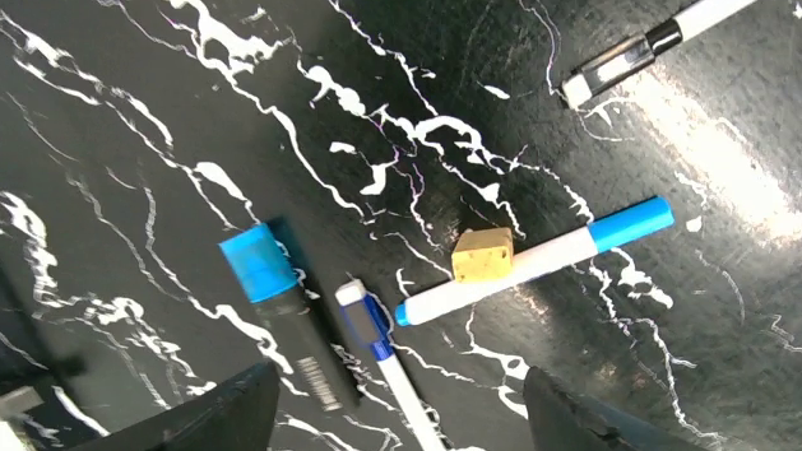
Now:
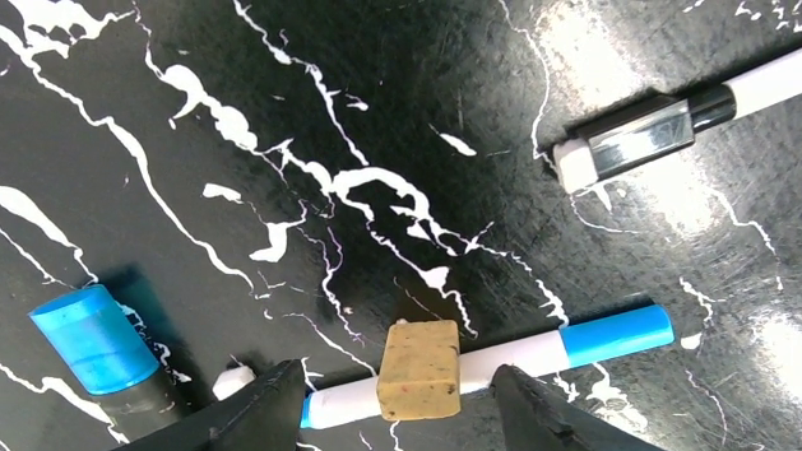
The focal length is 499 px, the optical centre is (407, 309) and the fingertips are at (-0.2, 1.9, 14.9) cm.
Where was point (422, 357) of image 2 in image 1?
[484, 241]
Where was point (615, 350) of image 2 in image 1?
[632, 236]
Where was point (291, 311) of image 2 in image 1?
[389, 231]
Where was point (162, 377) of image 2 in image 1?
[300, 290]
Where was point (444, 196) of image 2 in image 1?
[491, 130]
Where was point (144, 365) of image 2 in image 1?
[288, 278]
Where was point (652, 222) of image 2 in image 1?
[644, 129]
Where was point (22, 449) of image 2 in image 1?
[199, 368]
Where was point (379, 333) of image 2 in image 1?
[453, 242]
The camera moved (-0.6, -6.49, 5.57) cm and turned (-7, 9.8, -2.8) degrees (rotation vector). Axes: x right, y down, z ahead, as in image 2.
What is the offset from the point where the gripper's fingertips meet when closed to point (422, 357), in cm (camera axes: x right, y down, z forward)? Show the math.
Match in image 1: (484, 241)
Lens distortion: small
Without the rotation = (484, 241) rotated by (7, -9.8, 2.8) degrees = (404, 180)
Disparity in y = 180 - 357 = -177 px
Pixels from centre = 180 - 309 = -129 px
Depth = (focal length × move down - pixels from centre × move ahead) / disparity = (499 × (-6.49) - (-129) × 5.57) / (-177) = (-3238.51 - (-718.53)) / (-177) = -2519.98 / (-177) = 14.2 cm
Right of the camera = (x - centre x) × depth / focal length = (422 - 407) × 14.2 / 499 = 0.4 cm
Down from the camera = (y - centre y) × depth / focal length = (357 - 309) × 14.2 / 499 = 1.4 cm
Offset = (right, down, depth) - fingertips = (0.4, 1.4, 14.2) - (-0.2, 1.9, 14.9) = (0.6, -0.5, -0.7) cm
Between the fingers? yes
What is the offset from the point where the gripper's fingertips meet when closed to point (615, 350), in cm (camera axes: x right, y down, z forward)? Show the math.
Match in image 1: (632, 236)
Lens distortion: small
Without the rotation = (632, 236) rotated by (7, -9.8, 2.8) degrees = (544, 187)
Disparity in y = 187 - 350 = -163 px
Pixels from centre = 187 - 309 = -122 px
Depth = (focal length × move down - pixels from centre × move ahead) / disparity = (499 × (-6.49) - (-122) × 5.57) / (-163) = (-3238.51 - (-679.54)) / (-163) = -2558.97 / (-163) = 15.7 cm
Right of the camera = (x - centre x) × depth / focal length = (615 - 407) × 15.7 / 499 = 6.5 cm
Down from the camera = (y - centre y) × depth / focal length = (350 - 309) × 15.7 / 499 = 1.3 cm
Offset = (right, down, depth) - fingertips = (6.5, 1.3, 15.7) - (-0.2, 1.9, 14.9) = (6.7, -0.6, 0.8) cm
Between the fingers? no
